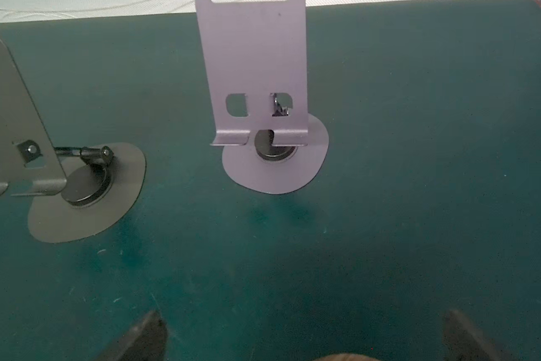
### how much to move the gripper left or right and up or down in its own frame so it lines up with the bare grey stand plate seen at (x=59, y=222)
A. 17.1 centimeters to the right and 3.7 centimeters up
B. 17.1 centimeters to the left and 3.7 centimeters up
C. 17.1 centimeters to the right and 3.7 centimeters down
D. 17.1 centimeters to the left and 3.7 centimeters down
D. 17.1 centimeters to the left and 3.7 centimeters down

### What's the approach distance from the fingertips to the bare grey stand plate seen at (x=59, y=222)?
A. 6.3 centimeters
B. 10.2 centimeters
B. 10.2 centimeters

